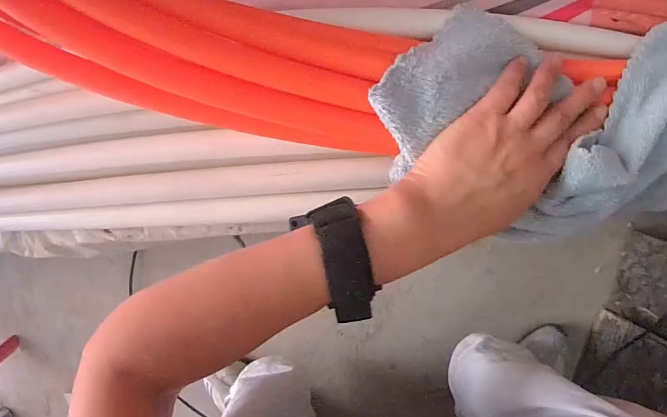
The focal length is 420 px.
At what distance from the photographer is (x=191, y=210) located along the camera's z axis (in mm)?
357

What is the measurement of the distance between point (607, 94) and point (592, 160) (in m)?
0.07

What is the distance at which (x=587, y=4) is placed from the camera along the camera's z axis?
0.858 feet

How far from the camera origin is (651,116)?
228 millimetres

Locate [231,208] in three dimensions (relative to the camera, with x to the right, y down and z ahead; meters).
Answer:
(-0.089, 0.000, 0.356)

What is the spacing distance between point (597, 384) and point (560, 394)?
317 millimetres

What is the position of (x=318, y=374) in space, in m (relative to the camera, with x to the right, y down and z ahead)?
(-0.025, 0.221, 0.525)

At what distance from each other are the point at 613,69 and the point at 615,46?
25 millimetres

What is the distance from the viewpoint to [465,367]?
1.367ft

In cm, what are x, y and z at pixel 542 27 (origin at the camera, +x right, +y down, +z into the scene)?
(15.4, -14.0, 26.5)

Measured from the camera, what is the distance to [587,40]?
259 millimetres

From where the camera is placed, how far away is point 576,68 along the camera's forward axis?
9.86 inches

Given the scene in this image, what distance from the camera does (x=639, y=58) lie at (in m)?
0.25

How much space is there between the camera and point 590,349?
1.582 feet

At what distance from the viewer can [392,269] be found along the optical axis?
23.4 centimetres
